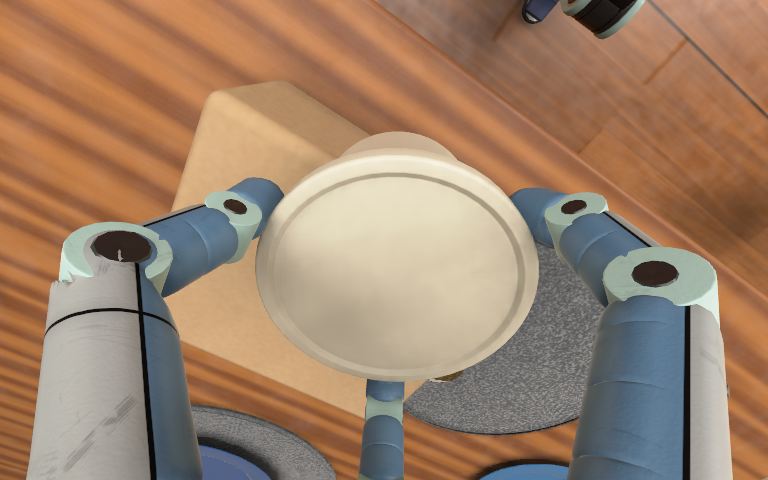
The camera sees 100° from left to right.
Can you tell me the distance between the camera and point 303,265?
11.9 centimetres

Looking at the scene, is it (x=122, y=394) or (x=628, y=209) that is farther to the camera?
(x=628, y=209)

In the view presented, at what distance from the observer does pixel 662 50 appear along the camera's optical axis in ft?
2.97

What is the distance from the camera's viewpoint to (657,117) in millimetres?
991

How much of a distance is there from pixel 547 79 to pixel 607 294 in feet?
3.59

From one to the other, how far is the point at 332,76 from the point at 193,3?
12.5 cm

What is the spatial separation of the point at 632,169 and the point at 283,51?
120.4cm

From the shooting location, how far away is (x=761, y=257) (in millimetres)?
1219

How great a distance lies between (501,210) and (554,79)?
1070 millimetres

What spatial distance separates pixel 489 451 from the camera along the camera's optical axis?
23.41 inches

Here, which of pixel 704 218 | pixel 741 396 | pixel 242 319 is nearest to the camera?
pixel 242 319

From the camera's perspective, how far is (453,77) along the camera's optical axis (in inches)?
11.47

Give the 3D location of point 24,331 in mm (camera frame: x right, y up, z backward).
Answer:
(-534, -136, -483)

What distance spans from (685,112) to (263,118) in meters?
1.30

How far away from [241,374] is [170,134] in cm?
36.8

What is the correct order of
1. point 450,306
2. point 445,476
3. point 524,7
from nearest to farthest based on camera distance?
point 450,306 → point 445,476 → point 524,7

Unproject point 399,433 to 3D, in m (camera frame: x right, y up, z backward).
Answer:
(0.006, -0.081, -0.136)

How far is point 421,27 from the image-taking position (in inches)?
35.45

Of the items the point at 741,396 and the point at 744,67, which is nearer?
the point at 741,396

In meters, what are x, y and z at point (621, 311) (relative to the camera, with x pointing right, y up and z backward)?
(0.046, -0.014, -0.062)

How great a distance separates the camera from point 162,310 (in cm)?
6.2

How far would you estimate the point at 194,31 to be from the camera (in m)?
0.28

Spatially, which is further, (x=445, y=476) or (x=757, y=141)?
(x=757, y=141)
